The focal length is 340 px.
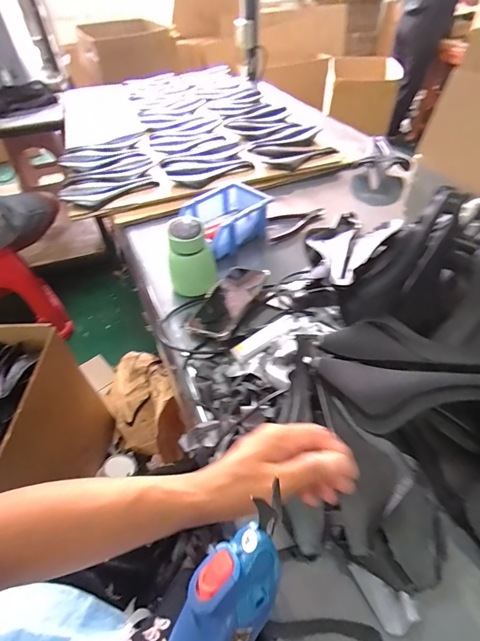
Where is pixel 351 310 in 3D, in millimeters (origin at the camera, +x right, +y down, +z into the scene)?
(161, -14, 491)

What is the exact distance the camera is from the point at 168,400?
1.003m

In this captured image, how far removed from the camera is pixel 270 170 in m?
0.922

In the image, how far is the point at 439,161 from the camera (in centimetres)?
98.2

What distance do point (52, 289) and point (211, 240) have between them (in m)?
1.466

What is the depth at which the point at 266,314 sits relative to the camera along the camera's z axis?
590mm

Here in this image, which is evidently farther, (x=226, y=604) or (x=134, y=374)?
(x=134, y=374)

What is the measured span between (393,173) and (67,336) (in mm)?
1584

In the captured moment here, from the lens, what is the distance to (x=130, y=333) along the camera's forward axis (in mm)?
1781

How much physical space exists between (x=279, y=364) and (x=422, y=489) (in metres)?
0.208

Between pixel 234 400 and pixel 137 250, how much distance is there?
525 millimetres

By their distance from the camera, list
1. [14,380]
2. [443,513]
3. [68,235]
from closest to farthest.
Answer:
[443,513] < [14,380] < [68,235]

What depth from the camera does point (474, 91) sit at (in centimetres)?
84.6

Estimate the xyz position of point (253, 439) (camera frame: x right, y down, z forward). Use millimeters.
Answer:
(11, 99, 285)

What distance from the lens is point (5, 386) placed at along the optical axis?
0.833m

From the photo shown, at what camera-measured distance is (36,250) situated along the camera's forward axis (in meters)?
2.062

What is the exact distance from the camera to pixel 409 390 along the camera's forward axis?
0.383 metres

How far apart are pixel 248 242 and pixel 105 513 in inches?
22.18

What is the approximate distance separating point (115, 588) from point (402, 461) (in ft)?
1.423

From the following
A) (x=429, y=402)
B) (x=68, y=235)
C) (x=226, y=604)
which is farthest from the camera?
(x=68, y=235)

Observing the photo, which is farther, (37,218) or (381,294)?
(37,218)

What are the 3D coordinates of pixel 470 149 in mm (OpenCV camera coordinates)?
(626, -463, 928)

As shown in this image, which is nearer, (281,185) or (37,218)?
(281,185)
